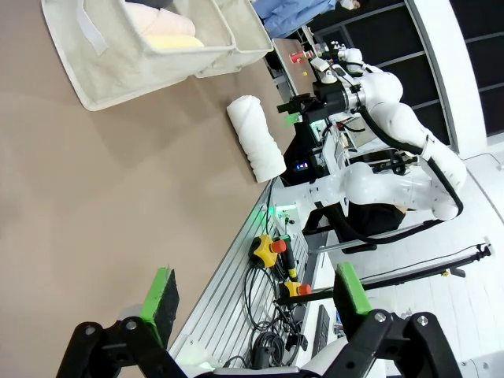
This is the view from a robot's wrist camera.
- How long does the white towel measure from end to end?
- Somewhere around 205 mm.
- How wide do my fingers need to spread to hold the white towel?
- roughly 73 mm
